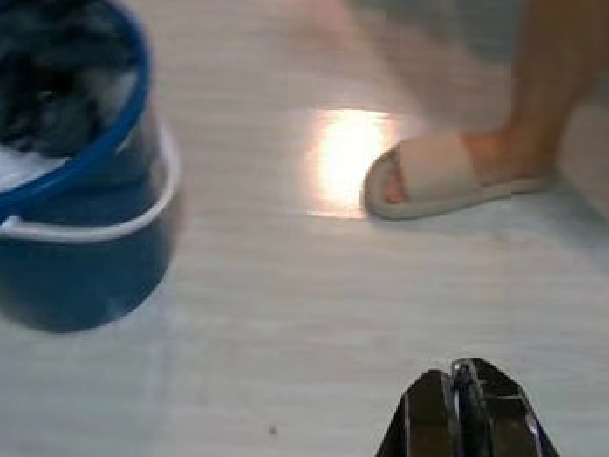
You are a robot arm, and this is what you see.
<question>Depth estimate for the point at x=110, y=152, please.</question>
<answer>632 millimetres</answer>
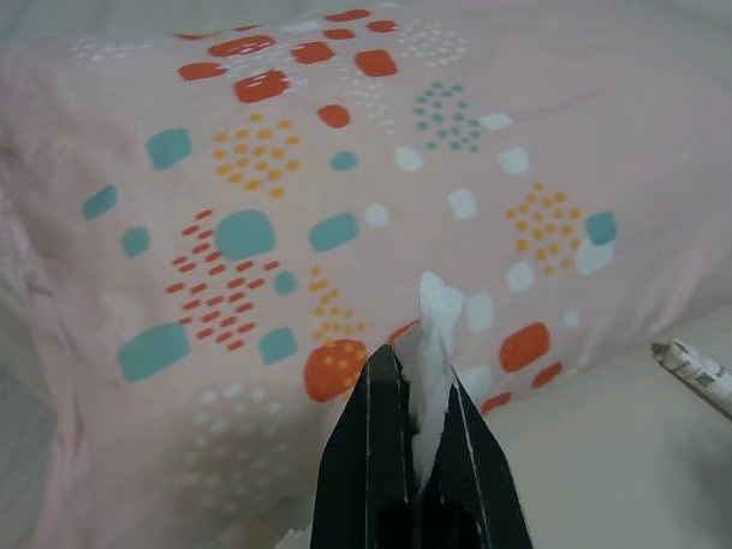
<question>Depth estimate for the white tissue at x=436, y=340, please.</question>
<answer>85 millimetres</answer>
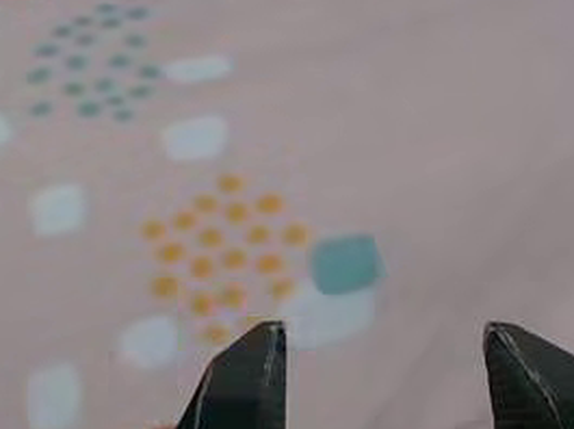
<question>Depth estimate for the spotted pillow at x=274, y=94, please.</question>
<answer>332 millimetres</answer>
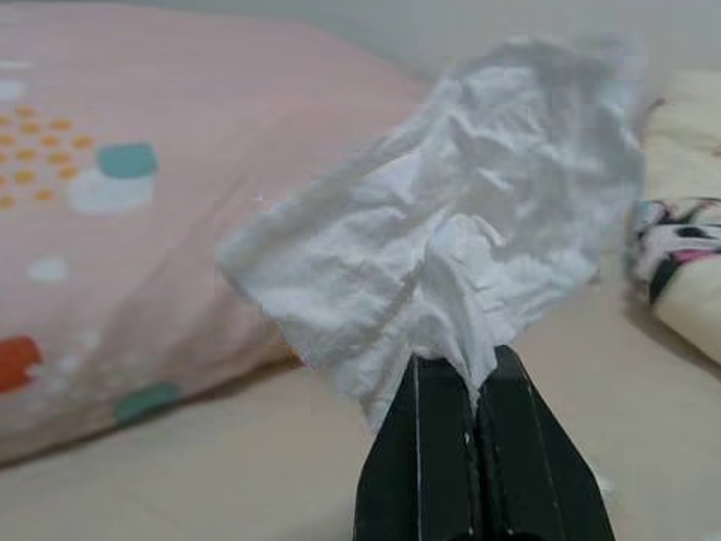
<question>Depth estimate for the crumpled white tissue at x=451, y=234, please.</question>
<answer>112 millimetres</answer>
